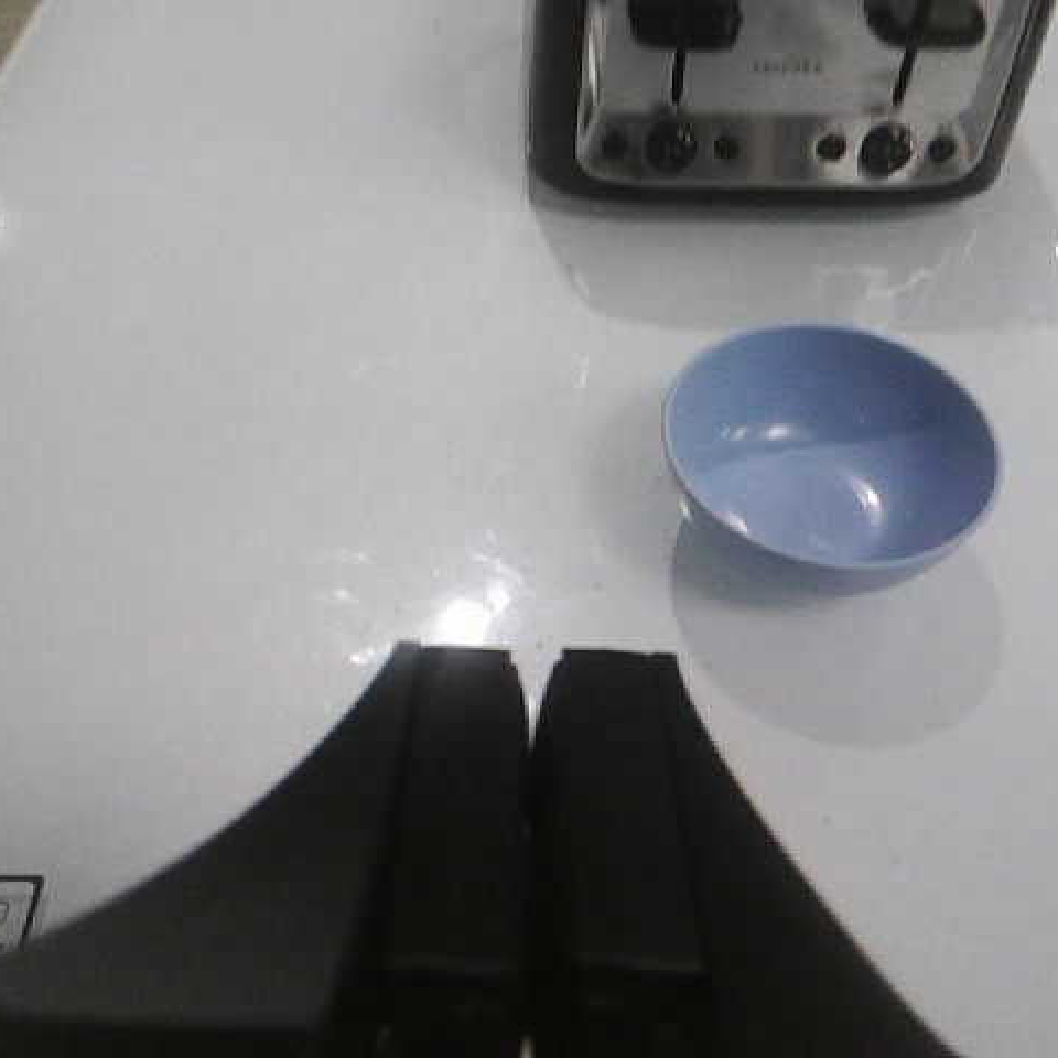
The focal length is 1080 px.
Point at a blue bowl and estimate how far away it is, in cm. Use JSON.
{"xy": [816, 441], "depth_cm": 49.5}
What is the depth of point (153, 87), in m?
0.689
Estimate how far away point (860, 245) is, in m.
0.597
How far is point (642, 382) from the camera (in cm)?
53.0
